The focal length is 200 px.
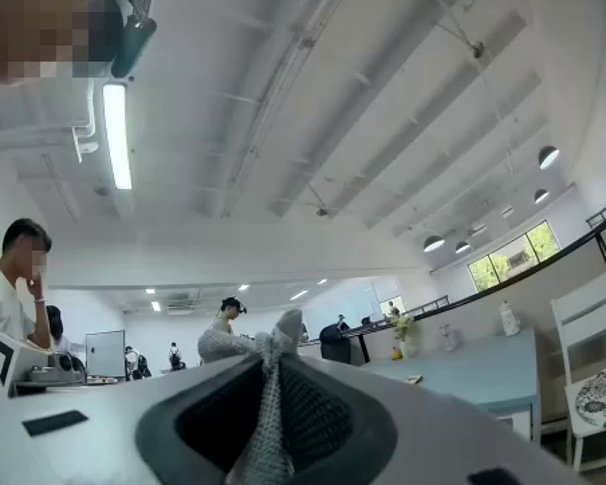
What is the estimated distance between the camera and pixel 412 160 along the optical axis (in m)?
3.916

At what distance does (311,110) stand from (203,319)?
6.088 metres

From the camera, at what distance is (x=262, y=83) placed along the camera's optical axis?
1.769 meters

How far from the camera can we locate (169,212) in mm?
2886

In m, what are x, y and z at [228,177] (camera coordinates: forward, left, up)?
(2.640, 1.024, 0.925)

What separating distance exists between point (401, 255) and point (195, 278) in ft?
18.303

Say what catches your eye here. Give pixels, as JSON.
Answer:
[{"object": "cloth", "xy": [264, 445]}]

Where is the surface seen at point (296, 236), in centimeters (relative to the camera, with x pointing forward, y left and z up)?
(407.4, 11.8, 12.1)

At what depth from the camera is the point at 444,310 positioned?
3.891 feet

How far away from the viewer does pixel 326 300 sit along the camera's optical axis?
580.0 centimetres

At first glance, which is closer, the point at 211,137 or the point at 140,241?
the point at 211,137

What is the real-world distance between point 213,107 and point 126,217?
83.20 inches

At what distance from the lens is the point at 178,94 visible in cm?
159.2

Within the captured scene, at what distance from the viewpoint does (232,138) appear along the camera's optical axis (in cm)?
221.5

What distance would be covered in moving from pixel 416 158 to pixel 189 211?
4556 mm

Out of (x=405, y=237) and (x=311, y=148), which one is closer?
(x=311, y=148)

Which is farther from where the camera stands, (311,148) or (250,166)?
(311,148)

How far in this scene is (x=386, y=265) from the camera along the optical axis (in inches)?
207.44
